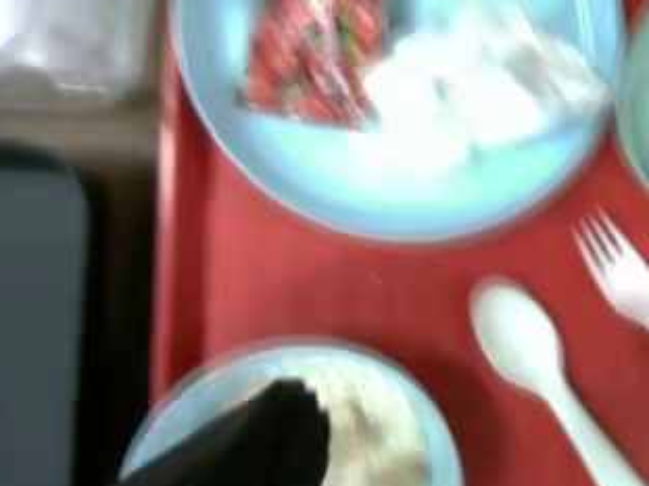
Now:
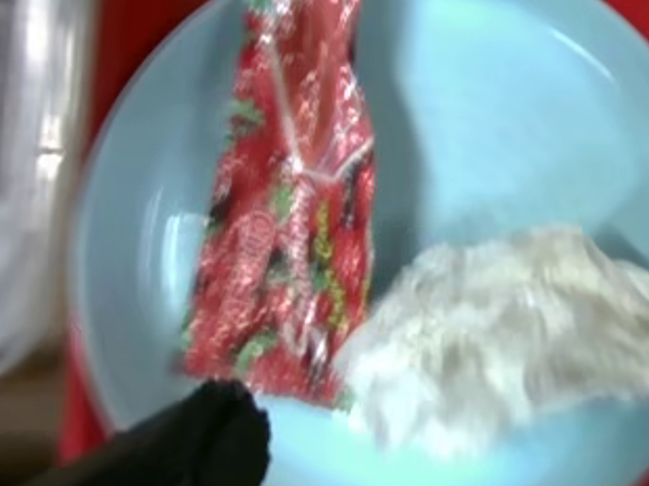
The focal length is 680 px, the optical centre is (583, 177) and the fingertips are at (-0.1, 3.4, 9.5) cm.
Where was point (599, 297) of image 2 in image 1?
[536, 51]
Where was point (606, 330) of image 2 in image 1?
[541, 67]
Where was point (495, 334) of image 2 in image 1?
[467, 70]
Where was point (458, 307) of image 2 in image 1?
[442, 52]
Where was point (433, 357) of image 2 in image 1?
[425, 84]
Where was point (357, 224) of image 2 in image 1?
[372, 3]
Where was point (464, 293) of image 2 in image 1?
[445, 43]
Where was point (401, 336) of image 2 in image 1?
[406, 68]
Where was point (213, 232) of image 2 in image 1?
[271, 6]
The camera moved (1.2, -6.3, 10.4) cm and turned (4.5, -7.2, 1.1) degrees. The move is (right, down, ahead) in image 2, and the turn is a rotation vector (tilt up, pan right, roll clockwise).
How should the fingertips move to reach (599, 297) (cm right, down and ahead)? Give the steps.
Same point in image 1: (536, 51)
Lens distortion: small
Without the rotation = (536, 51) rotated by (-4.5, 7.2, -1.1) degrees = (620, 106)
Shift in y = 106 − 297 = -191 px
Pixels from centre = 106 − 177 = -71 px
Depth = (focal length × move down − pixels from centre × move ahead) / shift = (680 × (-6.3) − (-71) × 10.4) / (-191) = (-4284 − (-738.4)) / (-191) = -3545.6 / (-191) = 18.6 cm
Right of the camera = (x − centre x) × depth / focal length = (599 − 583) × 18.6 / 680 = 0.4 cm
Down from the camera = (y − centre y) × depth / focal length = (297 − 177) × 18.6 / 680 = 3.3 cm
Offset = (right, down, depth) − fingertips = (0.4, 3.3, 18.6) − (-0.1, 3.4, 9.5) = (0.5, -0.1, 9.1) cm
Would closing now pinch that exact spot? no
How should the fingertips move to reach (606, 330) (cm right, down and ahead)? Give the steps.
Same point in image 1: (541, 67)
Lens distortion: small
Without the rotation = (541, 67) rotated by (-4.5, 7.2, -1.1) degrees = (625, 121)
Shift in y = 121 − 330 = -209 px
Pixels from centre = 121 − 177 = -56 px
Depth = (focal length × move down − pixels from centre × move ahead) / shift = (680 × (-6.3) − (-56) × 10.4) / (-209) = (-4284 − (-582.4)) / (-209) = -3701.6 / (-209) = 17.7 cm
Right of the camera = (x − centre x) × depth / focal length = (606 − 583) × 17.7 / 680 = 0.6 cm
Down from the camera = (y − centre y) × depth / focal length = (330 − 177) × 17.7 / 680 = 4.0 cm
Offset = (right, down, depth) − fingertips = (0.6, 4.0, 17.7) − (-0.1, 3.4, 9.5) = (0.7, 0.6, 8.2) cm
Would closing now pinch that exact spot? no
